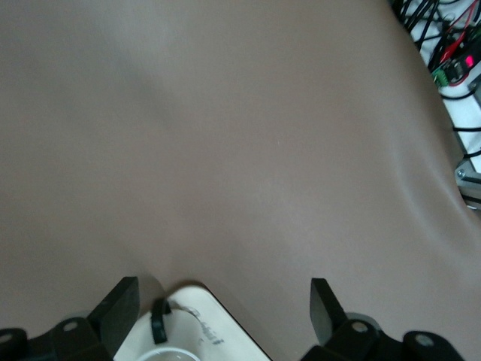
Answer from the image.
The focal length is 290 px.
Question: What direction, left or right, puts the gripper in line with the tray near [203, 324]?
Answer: left

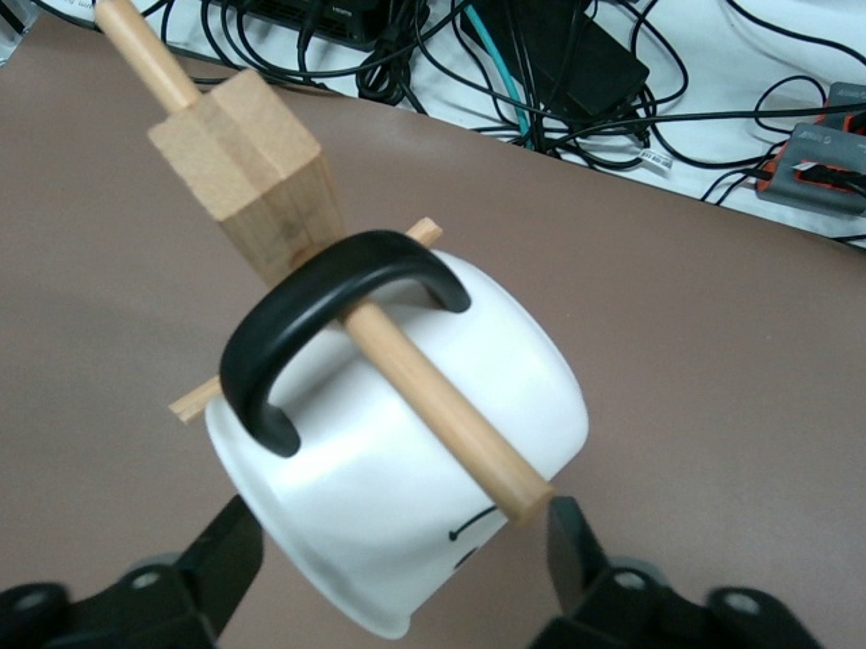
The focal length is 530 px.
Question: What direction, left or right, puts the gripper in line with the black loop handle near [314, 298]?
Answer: left

